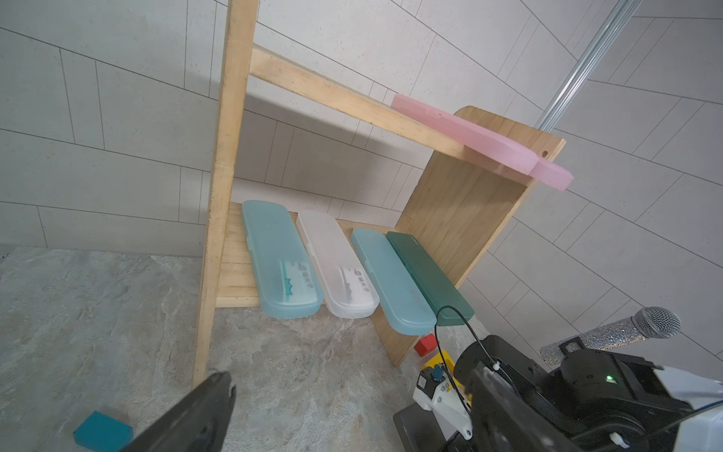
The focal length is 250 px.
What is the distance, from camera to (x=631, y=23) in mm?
601

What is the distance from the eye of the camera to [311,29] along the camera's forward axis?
0.43m

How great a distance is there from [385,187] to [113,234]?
0.60 m

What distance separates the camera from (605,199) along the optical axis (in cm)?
62.4

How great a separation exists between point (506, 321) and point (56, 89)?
110.3 cm

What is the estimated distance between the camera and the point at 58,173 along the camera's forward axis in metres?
0.41

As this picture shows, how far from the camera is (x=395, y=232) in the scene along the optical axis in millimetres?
496

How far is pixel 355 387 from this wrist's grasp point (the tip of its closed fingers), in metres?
0.43

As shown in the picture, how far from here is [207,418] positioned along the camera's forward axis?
78 millimetres

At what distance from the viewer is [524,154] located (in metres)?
0.24

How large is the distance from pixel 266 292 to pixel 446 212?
338 millimetres

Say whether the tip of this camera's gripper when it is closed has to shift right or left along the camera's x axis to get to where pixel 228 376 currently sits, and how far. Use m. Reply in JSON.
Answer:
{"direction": "left", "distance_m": 0.045}

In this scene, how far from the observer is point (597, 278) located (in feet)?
2.06

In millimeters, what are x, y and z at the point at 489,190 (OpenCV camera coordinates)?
(215, -68, 391)

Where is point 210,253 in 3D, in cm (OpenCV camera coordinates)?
(-12.9, 1.4, 23.1)

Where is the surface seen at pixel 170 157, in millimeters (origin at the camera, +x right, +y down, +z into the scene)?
(-330, -138, 461)

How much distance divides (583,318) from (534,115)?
0.52 metres

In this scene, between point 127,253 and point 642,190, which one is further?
point 642,190

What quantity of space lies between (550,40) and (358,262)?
690 mm

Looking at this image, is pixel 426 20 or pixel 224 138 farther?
pixel 426 20

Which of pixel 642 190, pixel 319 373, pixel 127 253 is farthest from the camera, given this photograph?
pixel 642 190

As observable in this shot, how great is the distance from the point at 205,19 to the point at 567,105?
34.25 inches

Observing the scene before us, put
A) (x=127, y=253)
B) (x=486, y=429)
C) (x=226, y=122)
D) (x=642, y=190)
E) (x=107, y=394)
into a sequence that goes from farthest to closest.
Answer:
(x=642, y=190)
(x=127, y=253)
(x=107, y=394)
(x=226, y=122)
(x=486, y=429)

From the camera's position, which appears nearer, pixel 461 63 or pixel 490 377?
pixel 490 377

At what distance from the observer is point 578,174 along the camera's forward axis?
0.67 meters

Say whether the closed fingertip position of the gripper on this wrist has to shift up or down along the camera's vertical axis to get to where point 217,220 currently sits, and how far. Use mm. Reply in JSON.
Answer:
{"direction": "up", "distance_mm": 64}

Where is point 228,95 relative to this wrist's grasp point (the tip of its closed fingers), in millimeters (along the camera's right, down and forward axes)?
(-81, -138, 71)
